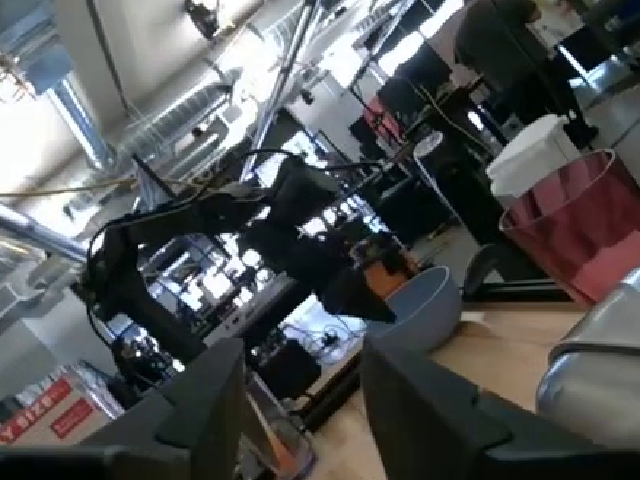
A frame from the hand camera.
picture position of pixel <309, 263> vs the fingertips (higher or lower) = higher
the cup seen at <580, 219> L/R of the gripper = right
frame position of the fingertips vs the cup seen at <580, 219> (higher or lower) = lower
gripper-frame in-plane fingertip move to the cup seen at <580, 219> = right by 20.9 centimeters, then down by 2.8 centimeters
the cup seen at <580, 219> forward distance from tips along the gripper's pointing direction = 21.9 centimeters
